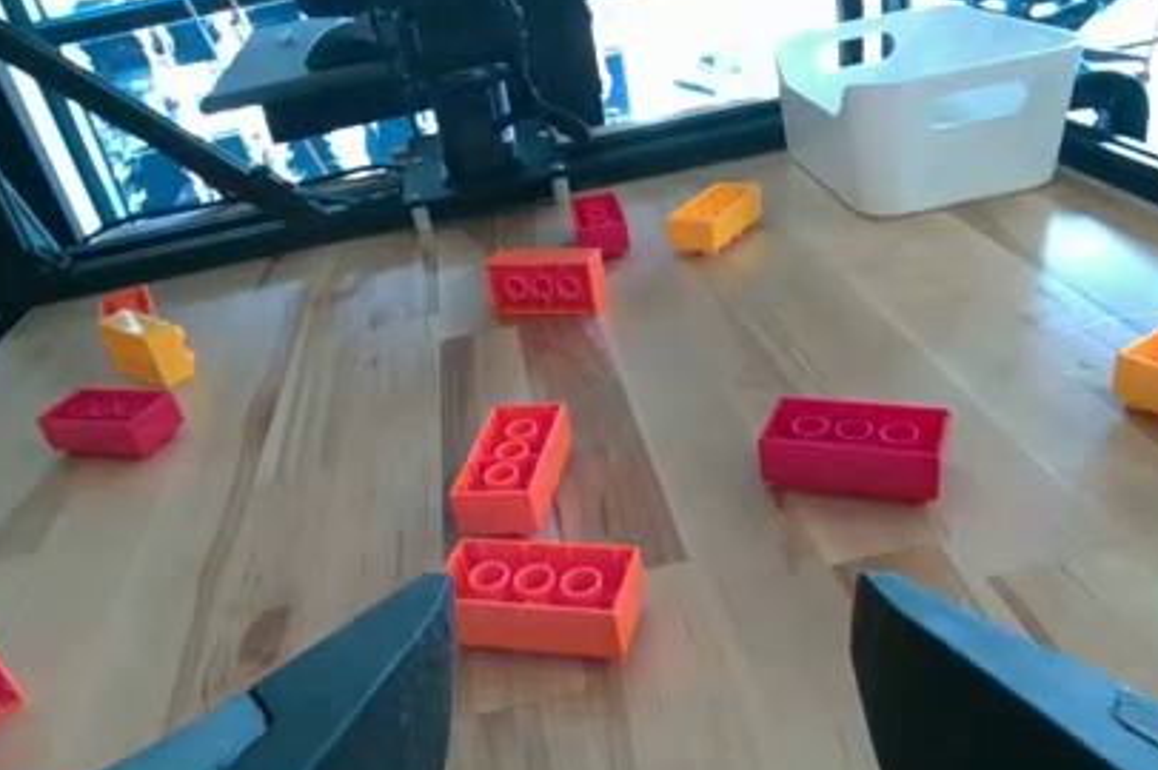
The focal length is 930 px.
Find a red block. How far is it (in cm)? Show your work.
Position in the image: (854, 449)
Endpoints: (759, 442), (942, 455)
Apparent size = √((942 − 759)² + (455 − 442)²) = 183 px
True size ≈ 6.3 cm
Depth = focal length × true size / apparent size = 930 × 6.3 / 183 = 32.0 cm
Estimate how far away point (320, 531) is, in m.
0.383
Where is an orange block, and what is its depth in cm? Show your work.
Position in the image: (549, 594)
Endpoints: (543, 652), (548, 544)
Apparent size = √((548 − 543)² + (652 − 544)²) = 108 px
True size ≈ 3.7 cm
Depth = focal length × true size / apparent size = 930 × 3.7 / 108 = 31.9 cm
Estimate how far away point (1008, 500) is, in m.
0.330
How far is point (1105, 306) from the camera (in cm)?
43.5
